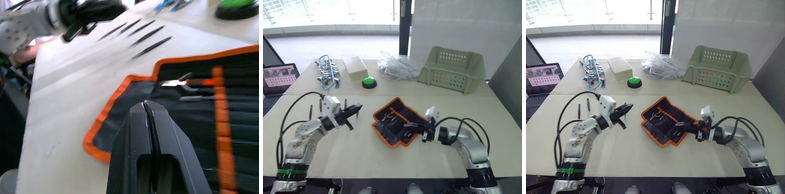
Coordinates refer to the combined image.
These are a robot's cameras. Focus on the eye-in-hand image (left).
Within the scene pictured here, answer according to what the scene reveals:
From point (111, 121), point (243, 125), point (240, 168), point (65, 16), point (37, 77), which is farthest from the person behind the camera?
point (37, 77)

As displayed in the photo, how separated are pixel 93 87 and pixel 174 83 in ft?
0.467

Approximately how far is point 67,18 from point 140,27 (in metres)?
0.246

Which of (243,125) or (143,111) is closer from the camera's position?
(143,111)

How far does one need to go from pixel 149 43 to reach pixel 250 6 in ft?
0.675

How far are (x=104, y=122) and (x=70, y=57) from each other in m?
0.319

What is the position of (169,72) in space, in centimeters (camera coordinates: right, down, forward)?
(6.4, -3.7, 25.2)

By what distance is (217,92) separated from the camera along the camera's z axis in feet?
0.621

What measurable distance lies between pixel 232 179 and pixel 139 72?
198 mm

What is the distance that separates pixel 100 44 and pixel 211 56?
1.030 ft

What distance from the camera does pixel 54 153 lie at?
19.7 cm

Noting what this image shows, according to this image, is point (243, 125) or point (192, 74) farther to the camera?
point (192, 74)

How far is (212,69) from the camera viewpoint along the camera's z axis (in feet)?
0.703

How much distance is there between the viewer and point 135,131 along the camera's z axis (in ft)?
0.212

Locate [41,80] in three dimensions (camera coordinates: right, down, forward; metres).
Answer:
(-0.214, -0.037, 0.389)

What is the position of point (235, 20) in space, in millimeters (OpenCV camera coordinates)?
(209, -148, 308)

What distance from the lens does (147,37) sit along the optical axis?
386mm

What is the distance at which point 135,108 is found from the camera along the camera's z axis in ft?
0.273

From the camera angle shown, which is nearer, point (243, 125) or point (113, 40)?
point (243, 125)

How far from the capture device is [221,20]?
33.0 cm

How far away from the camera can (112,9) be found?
0.799 ft

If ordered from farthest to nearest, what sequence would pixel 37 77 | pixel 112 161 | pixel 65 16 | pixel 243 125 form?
pixel 37 77, pixel 65 16, pixel 243 125, pixel 112 161

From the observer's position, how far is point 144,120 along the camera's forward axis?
0.071m
